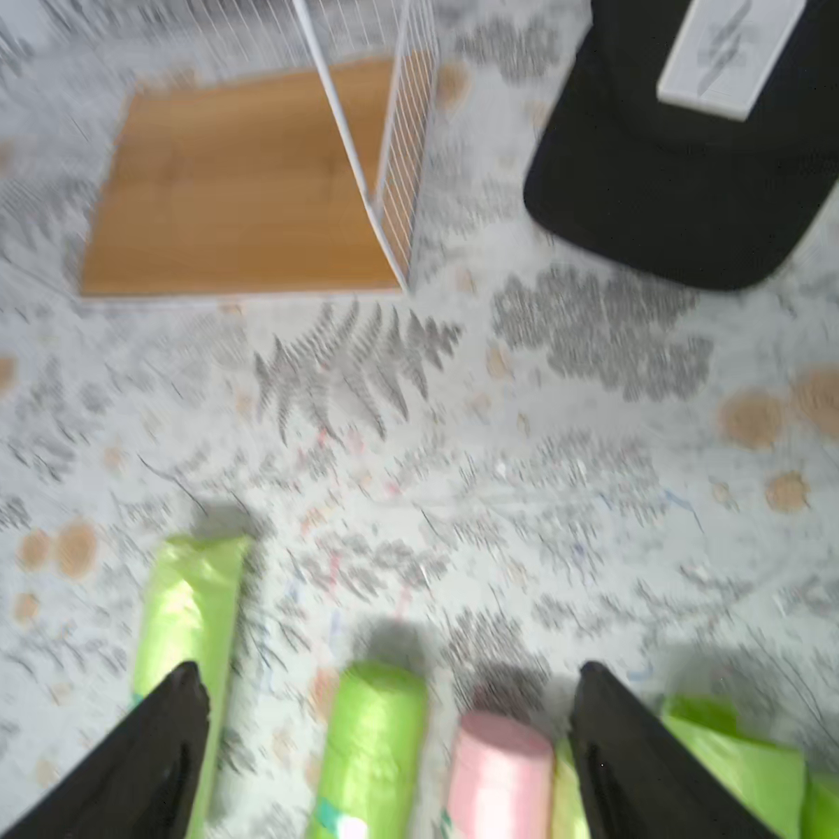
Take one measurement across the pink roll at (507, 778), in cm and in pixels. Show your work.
Real size ≈ 4.6 cm
Opposite edges: (451, 774), (551, 782)
Size in the image = √((551 − 451)² + (782 − 774)²) = 100 px
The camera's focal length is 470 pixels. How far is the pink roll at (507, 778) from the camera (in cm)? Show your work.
Depth = focal length × real size / size in the image = 470 × 4.6 / 100 = 21.6 cm
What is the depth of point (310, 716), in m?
0.286
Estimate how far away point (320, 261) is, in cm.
34.7
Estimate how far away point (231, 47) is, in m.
0.441
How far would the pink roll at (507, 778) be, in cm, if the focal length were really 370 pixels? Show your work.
Depth = focal length × real size / size in the image = 370 × 4.6 / 100 = 17.0 cm
